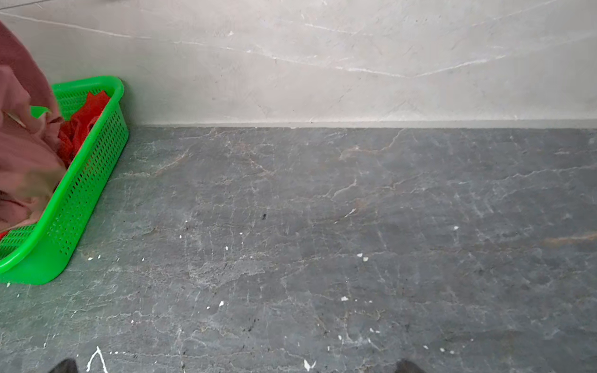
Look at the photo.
What's the depth of pixel (14, 337) in this frame? Answer in a sentence. Answer: The depth is 337 mm.
What's the length of the vector from pixel (14, 337) to pixel (79, 167)? Answer in a sentence. Answer: I'd say 219 mm.
Camera-to-pixel (405, 286) range? Tell me briefly. Answer: Roughly 359 mm from the viewpoint.
